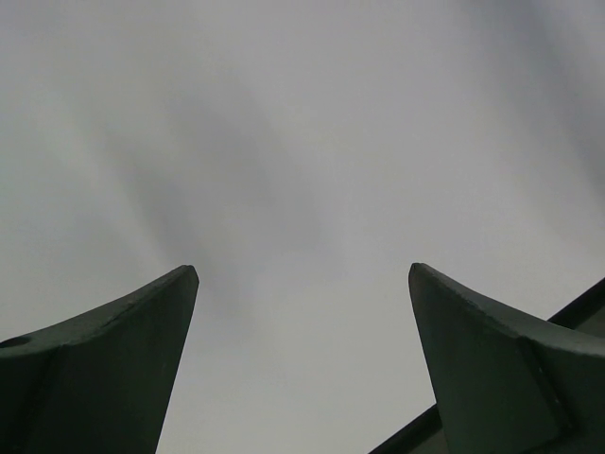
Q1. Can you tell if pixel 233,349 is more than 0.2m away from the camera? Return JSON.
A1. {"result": true}

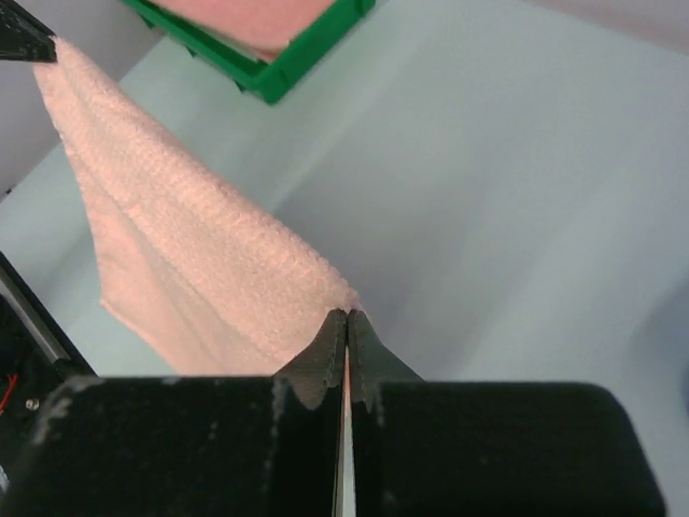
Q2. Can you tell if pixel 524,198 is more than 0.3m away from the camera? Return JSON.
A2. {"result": true}

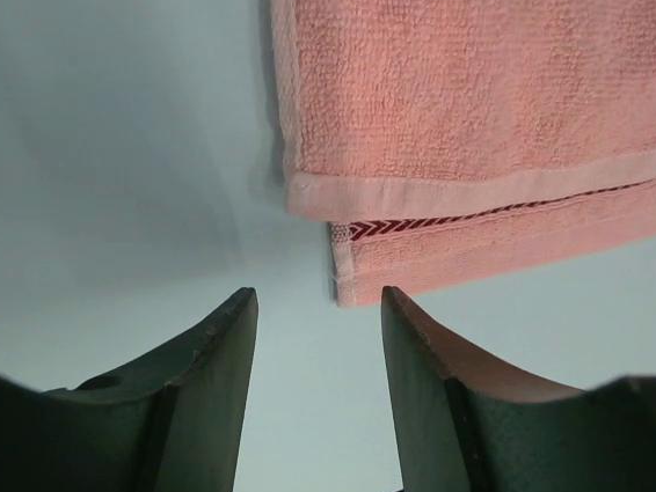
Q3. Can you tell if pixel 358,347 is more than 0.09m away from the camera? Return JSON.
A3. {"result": true}

